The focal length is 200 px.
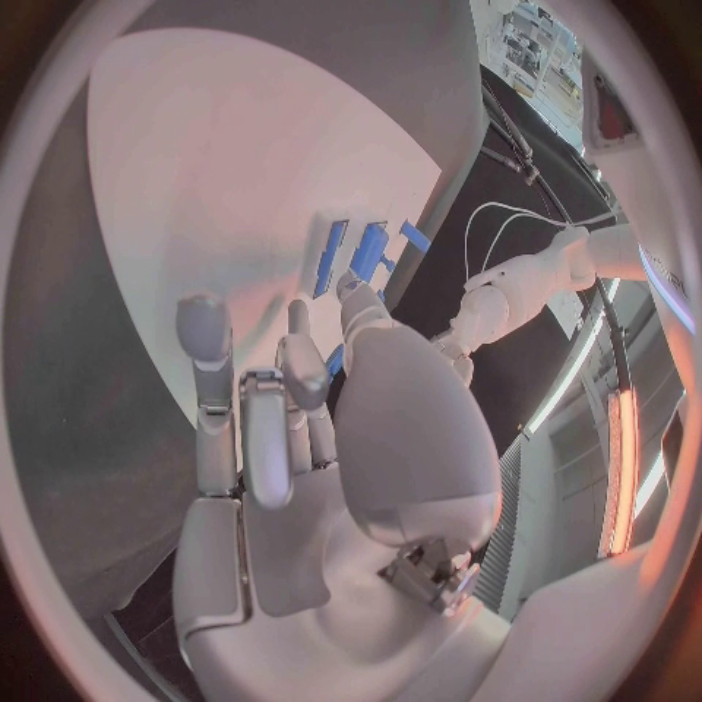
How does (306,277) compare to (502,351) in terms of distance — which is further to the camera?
(502,351)

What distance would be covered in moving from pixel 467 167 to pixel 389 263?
48.1cm

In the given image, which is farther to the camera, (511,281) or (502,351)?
(502,351)

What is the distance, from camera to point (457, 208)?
1.886 feet

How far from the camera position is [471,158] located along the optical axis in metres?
0.40

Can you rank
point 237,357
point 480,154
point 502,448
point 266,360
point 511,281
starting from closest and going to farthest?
point 237,357, point 266,360, point 511,281, point 480,154, point 502,448

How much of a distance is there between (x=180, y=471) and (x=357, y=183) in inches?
10.38

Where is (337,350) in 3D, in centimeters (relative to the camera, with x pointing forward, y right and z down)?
(35.7, -1.2, -0.1)

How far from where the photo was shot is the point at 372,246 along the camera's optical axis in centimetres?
14.6

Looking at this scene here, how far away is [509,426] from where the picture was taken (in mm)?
882

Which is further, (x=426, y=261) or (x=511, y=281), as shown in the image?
(x=426, y=261)

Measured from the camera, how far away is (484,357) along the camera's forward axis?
914 millimetres

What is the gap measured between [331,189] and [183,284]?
3.69 inches

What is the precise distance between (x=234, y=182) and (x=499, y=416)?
1.30m

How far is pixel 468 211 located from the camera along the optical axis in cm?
56.4

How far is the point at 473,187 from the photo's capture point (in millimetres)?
517

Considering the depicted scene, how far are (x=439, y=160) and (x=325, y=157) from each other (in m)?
0.24

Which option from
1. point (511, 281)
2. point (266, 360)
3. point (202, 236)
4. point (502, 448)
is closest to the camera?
point (202, 236)

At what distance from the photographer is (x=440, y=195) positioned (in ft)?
1.15

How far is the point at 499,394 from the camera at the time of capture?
0.90 meters

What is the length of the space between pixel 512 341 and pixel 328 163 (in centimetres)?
115.5

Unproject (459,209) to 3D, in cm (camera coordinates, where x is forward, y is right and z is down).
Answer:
(57.2, 41.7, -40.5)

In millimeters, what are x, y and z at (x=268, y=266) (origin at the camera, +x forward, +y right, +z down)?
(108, -44, -39)
